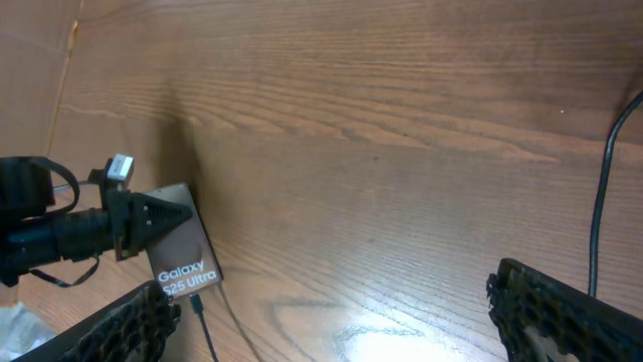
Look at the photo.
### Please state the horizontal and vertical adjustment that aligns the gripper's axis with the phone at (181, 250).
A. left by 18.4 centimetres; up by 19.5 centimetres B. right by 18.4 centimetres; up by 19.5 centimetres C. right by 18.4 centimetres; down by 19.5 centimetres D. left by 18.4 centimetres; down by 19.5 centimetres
D. left by 18.4 centimetres; down by 19.5 centimetres

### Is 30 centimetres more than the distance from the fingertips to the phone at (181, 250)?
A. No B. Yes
A. No

